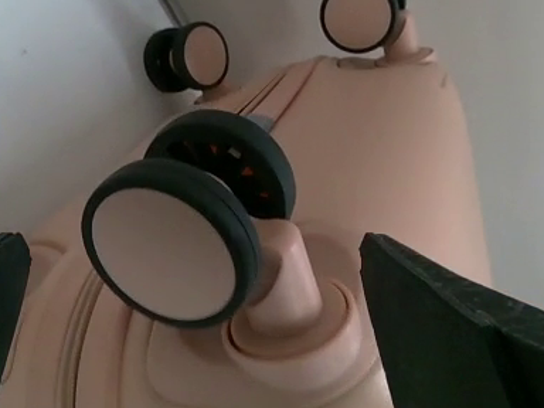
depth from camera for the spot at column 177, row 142 18.5 centimeters.
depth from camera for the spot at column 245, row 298 16.6 centimeters.
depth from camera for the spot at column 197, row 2 48.7 centimeters.
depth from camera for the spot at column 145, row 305 17.8 centimeters.
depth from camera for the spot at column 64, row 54 36.9 centimeters.
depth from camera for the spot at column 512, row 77 50.2 centimeters.
